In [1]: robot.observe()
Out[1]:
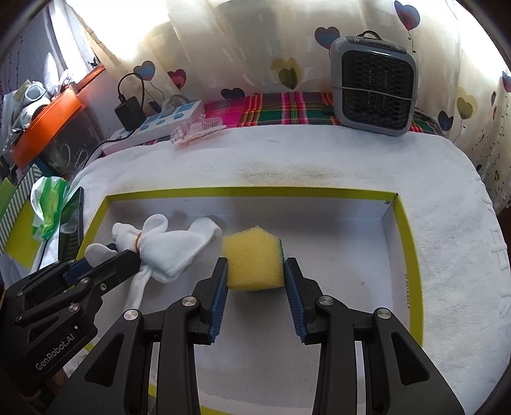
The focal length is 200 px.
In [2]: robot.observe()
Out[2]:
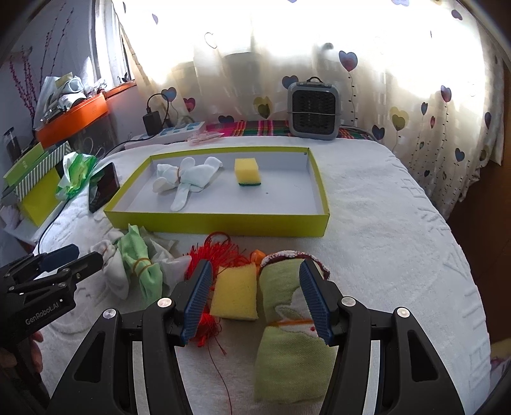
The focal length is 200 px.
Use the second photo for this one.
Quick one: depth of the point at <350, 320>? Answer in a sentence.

Its depth is about 6.3 centimeters.

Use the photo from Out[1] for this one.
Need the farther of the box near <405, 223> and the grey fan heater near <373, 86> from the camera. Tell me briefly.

Farther: the grey fan heater

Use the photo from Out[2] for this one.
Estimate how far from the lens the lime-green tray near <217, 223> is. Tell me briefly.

19.5 centimeters or so.

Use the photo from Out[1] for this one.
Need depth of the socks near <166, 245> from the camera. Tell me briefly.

Close to 12.0 centimeters.

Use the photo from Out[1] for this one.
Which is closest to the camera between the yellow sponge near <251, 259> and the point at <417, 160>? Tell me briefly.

Looks like the yellow sponge near <251, 259>.

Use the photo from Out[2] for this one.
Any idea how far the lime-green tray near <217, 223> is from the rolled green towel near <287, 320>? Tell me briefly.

~11.8 centimeters

